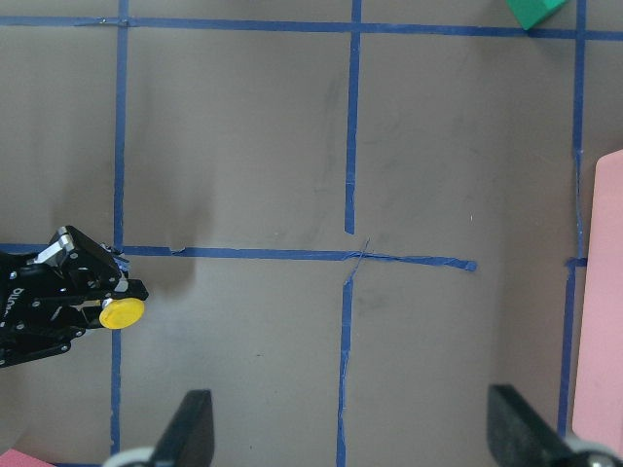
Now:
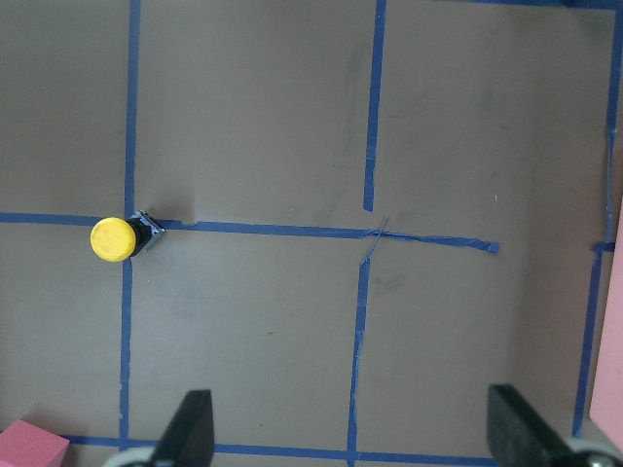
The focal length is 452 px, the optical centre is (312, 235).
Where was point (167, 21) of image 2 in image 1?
[153, 58]
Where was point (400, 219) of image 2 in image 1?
[380, 240]
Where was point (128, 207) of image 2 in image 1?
[117, 236]
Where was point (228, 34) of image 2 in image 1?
[211, 69]
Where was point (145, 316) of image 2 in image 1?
[135, 342]
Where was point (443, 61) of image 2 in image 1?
[416, 90]
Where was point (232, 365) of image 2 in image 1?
[221, 388]
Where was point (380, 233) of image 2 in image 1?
[361, 255]
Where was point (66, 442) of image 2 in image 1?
out of view
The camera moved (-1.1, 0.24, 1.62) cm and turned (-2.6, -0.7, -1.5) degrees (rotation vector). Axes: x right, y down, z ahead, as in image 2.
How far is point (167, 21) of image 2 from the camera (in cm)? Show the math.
Same point in image 1: (153, 58)
Lens distortion: small
Without the rotation = (153, 58) rotated by (2.6, 0.7, 1.5) degrees = (161, 31)
Shift in y = 31 - 21 = 10 px
Pixels from centre = 31 - 235 = -204 px
Depth = (focal length * move down - pixels from centre * move ahead) / shift = (452 * 0.24 - (-204) * 1.62) / 10 = (108.48 - (-330.48)) / 10 = 438.96 / 10 = 43.9 cm
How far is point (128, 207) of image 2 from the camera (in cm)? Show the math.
Same point in image 1: (117, 236)
Lens distortion: small
Without the rotation = (117, 236) rotated by (2.6, 0.7, 1.5) degrees = (124, 211)
Shift in x = 124 - 128 = -4 px, too small to triangulate
Depth ≈ 45.8 cm
